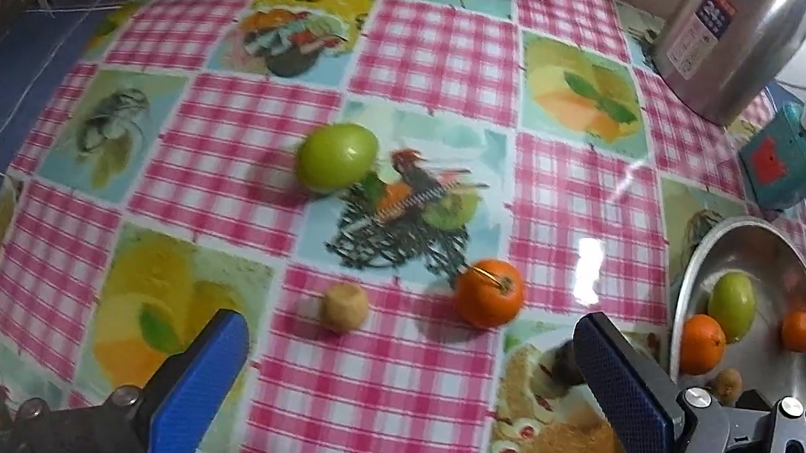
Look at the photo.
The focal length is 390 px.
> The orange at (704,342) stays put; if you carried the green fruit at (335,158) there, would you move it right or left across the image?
right
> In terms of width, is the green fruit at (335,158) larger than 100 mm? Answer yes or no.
no
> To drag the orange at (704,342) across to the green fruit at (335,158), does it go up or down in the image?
up
